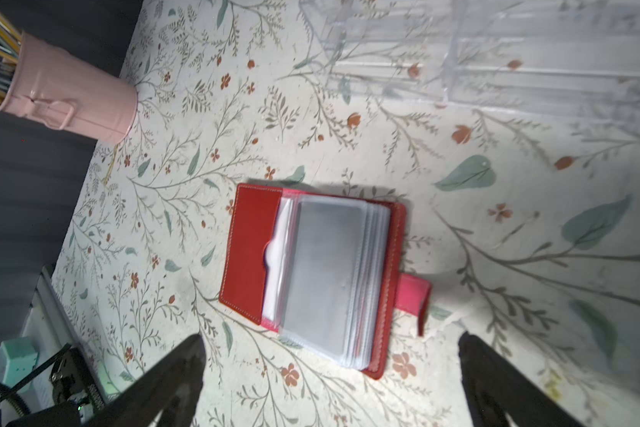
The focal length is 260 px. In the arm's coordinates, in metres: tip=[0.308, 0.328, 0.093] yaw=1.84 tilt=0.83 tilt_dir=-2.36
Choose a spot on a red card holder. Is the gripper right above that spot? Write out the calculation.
Red card holder: pixel (256, 200)
Going straight down, the gripper lands at: (397, 318)
Offset right in the picture ≈ -0.117 m
Offset up in the picture ≈ 0.082 m
Picture right, in the arm's axes = (cos(yaw), sin(yaw)) = (cos(1.84), sin(1.84)) = (-0.266, 0.964)
Picture up, in the arm's axes = (-sin(yaw), cos(yaw)) = (-0.964, -0.266)
Move = offset right × picture right + offset up × picture up = -0.117 × (-0.266, 0.964) + 0.082 × (-0.964, -0.266) = (-0.048, -0.135) m
Target = tip + move = (0.308, 0.328) + (-0.048, -0.135) = (0.260, 0.193) m
Distance to move = √((-0.048)² + (-0.135)²) = 0.143 m
Lined up (within 0.02 m)? 0.143 ≥ 0.02, so no
